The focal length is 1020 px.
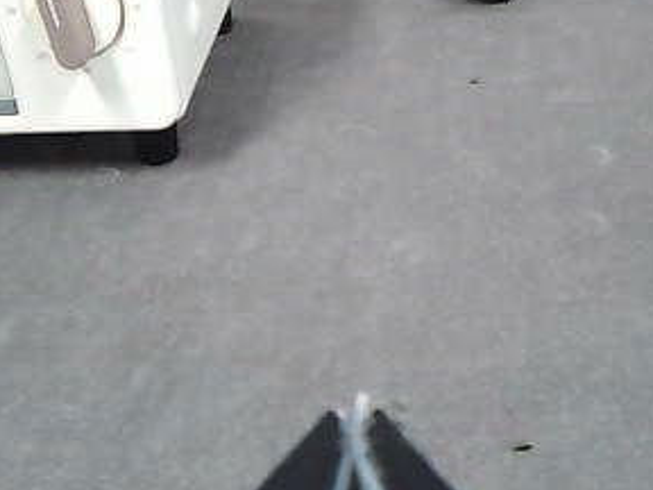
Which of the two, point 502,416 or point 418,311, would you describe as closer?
point 502,416

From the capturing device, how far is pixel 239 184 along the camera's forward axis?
1.377 ft

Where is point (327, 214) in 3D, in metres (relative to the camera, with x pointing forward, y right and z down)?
(0.397, 0.000, -0.012)

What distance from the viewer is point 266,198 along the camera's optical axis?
410mm

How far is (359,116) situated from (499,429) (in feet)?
0.677

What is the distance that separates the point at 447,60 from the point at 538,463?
276 millimetres

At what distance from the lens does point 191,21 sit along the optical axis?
0.427m

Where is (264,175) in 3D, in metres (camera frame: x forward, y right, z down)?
(0.426, -0.026, -0.029)

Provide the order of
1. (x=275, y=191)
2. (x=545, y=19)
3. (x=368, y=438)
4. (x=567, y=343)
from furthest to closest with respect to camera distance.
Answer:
(x=545, y=19) > (x=275, y=191) > (x=567, y=343) > (x=368, y=438)

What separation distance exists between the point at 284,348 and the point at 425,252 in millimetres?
71

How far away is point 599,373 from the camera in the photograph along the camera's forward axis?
0.312 meters

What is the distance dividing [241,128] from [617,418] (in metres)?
0.232

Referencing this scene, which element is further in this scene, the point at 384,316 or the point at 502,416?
the point at 384,316

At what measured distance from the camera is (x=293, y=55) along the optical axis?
526 mm

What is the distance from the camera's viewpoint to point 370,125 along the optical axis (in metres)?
0.458

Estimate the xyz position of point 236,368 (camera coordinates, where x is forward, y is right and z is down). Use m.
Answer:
(0.325, -0.028, 0.039)

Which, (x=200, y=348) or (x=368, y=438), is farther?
(x=200, y=348)

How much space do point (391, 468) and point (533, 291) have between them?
0.248 metres

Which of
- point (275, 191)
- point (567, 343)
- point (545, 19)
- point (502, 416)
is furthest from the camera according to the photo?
point (545, 19)

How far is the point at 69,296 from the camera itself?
0.363m

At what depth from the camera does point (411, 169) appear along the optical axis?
1.392 ft

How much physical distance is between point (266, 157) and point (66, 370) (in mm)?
146

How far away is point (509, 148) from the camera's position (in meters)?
0.432
